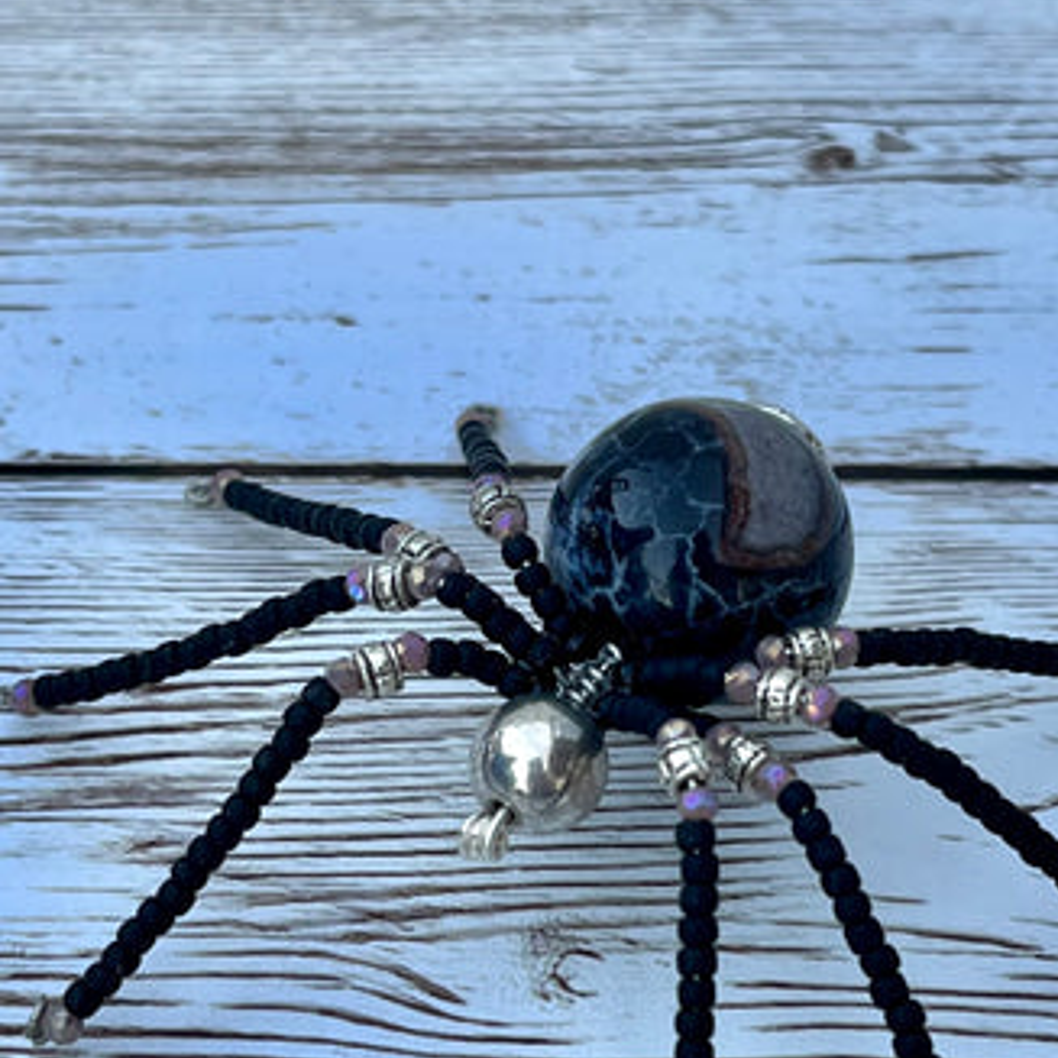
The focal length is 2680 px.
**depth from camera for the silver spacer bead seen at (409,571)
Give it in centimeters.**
Approximately 20.9 centimeters.

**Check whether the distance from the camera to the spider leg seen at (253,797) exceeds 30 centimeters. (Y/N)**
N

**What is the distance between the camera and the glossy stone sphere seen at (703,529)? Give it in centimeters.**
Roughly 19.9 centimeters from the viewpoint.

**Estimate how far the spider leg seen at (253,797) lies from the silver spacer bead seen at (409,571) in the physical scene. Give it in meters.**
approx 0.022 meters

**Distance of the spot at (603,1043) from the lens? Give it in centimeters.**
Its depth is about 20.4 centimeters.

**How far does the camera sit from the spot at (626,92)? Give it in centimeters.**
Depth: 26.7 centimeters.

